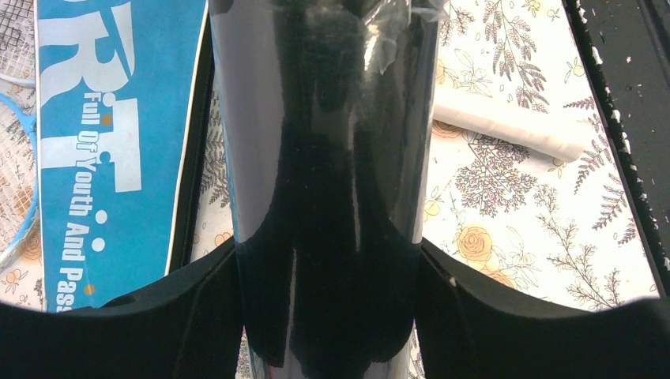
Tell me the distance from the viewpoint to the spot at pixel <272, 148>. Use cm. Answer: 8.5 centimetres
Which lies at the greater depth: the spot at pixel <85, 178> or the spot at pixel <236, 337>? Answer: the spot at pixel <85, 178>
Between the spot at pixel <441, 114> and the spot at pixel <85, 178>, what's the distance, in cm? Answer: 31.2 centimetres
